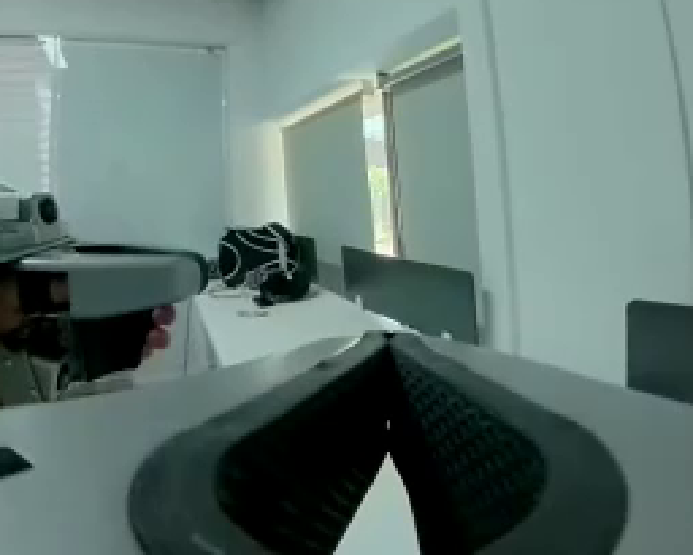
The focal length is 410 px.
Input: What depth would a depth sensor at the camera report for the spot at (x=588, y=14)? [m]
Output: 0.67
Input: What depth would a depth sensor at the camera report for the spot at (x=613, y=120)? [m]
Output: 0.71
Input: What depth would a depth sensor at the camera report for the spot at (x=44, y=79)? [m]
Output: 2.16
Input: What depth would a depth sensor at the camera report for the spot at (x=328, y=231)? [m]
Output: 2.40
